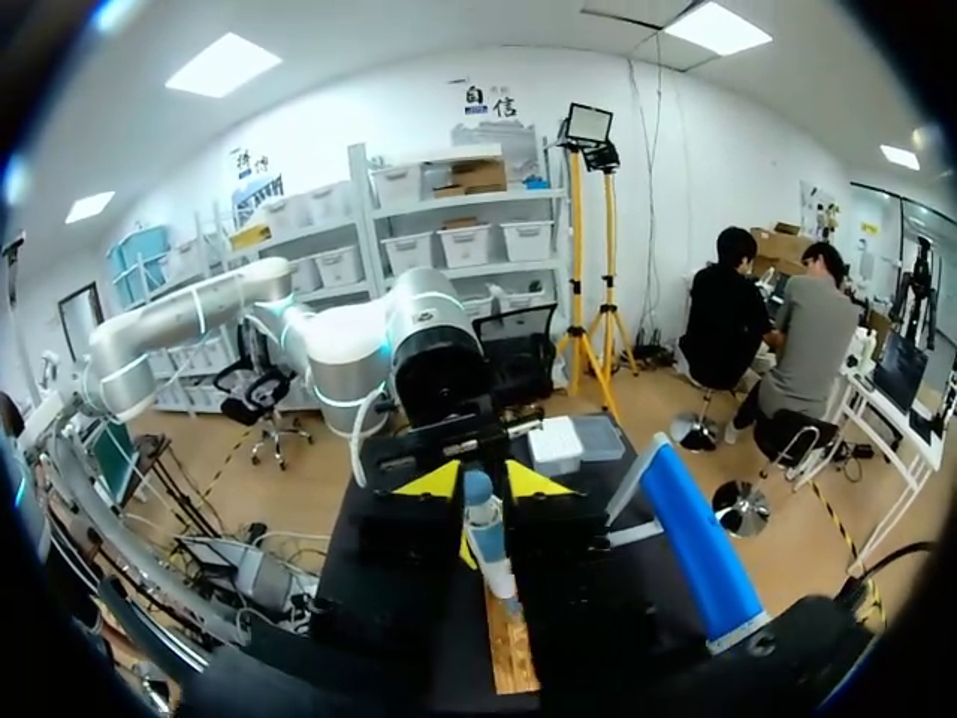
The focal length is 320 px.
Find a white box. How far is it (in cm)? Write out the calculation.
Position in the image: (467, 243)
Endpoints: (444, 250), (488, 243)
Apparent span = √((488 - 444)² + (250 - 243)²) = 45 px
Actual span ≈ 25.3 cm
Distance = focal length · actual span / apparent span = 320 · 25.3 / 45 = 179.9 cm
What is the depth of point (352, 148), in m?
1.40
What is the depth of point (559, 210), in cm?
177.9
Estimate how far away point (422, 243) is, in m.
1.68
